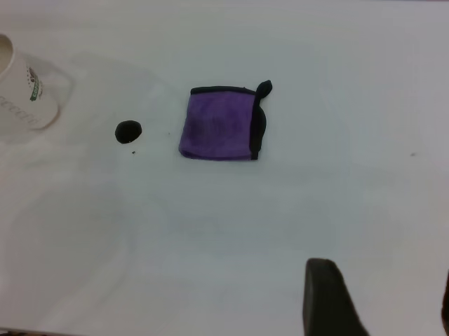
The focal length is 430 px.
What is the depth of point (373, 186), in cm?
53.8
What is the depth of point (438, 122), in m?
0.584
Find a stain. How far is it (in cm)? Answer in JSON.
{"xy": [128, 131], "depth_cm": 61.1}
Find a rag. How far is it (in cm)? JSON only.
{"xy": [218, 125], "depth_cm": 59.6}
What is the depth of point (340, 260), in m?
0.490
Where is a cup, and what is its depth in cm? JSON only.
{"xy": [24, 92], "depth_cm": 56.1}
